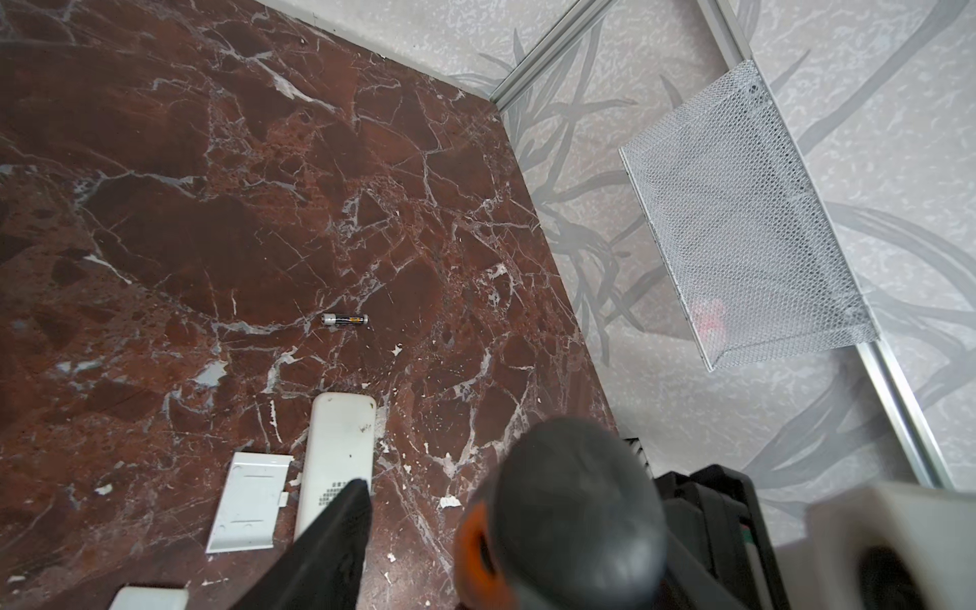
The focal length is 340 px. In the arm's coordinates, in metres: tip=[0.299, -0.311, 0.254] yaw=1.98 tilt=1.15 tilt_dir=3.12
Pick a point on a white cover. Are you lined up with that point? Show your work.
White cover: pixel (250, 502)
Where the gripper would land, going straight down: (249, 508)
Gap right in the picture: about 0.000 m
Gap up in the picture: about 0.003 m
Picture right, in the arm's axes = (cos(yaw), sin(yaw)) = (cos(1.98), sin(1.98)) = (-0.398, 0.917)
Picture up, in the arm's axes = (-sin(yaw), cos(yaw)) = (-0.917, -0.398)
Move = gap right * picture right + gap up * picture up = 0.000 * (-0.398, 0.917) + 0.003 * (-0.917, -0.398) = (-0.003, -0.001) m
New position = tip + move = (0.299, -0.311) + (-0.003, -0.001) = (0.296, -0.312) m
Length of the move = sqrt((-0.003)^2 + (-0.001)^2) = 0.003 m
Lined up (within 0.02 m)? 0.003 < 0.02, so yes
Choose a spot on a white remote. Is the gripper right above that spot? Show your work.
White remote: pixel (341, 449)
Where the gripper would land, going straight down: (249, 508)
Gap right in the picture: about 0.051 m
Gap up in the picture: about 0.040 m
Picture right, in the arm's axes = (cos(yaw), sin(yaw)) = (cos(1.98), sin(1.98)) = (-0.398, 0.917)
Picture up, in the arm's axes = (-sin(yaw), cos(yaw)) = (-0.917, -0.398)
Move = gap right * picture right + gap up * picture up = 0.051 * (-0.398, 0.917) + 0.040 * (-0.917, -0.398) = (-0.057, 0.031) m
New position = tip + move = (0.299, -0.311) + (-0.057, 0.031) = (0.242, -0.280) m
Length of the move = sqrt((-0.057)^2 + 0.031^2) = 0.065 m
Lined up (within 0.02 m)? 0.065 >= 0.02, so no
